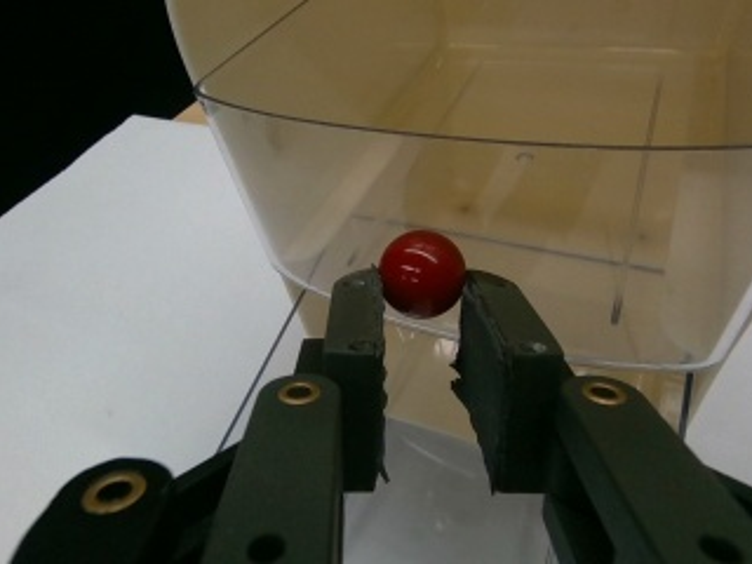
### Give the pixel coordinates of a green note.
I can't tell, because I don't see any green note.

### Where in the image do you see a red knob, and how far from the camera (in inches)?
[421, 273], 4.1 inches

